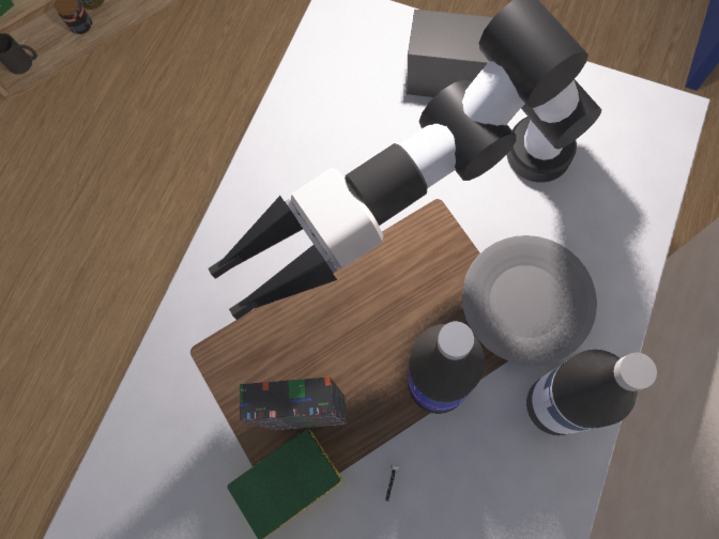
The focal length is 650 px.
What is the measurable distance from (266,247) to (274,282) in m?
0.07

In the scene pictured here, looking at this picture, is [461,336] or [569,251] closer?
[461,336]

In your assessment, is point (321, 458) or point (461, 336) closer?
point (461, 336)

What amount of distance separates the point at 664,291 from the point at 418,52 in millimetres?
866

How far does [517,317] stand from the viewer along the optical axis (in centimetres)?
84.8

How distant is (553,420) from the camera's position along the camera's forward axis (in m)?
0.72

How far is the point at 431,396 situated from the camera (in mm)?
657

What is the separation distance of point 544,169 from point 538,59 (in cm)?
31.0

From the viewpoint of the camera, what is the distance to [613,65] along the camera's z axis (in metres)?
1.84

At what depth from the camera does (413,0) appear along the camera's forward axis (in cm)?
194.2

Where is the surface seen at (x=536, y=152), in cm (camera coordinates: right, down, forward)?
(23.7, -15.7, 86.5)

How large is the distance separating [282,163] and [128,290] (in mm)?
953

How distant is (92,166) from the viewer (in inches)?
72.57

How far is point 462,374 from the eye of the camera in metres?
0.61

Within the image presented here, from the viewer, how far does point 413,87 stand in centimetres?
93.7

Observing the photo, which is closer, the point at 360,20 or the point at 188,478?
the point at 188,478

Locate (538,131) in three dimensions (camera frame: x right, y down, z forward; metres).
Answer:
(0.228, -0.176, 0.821)
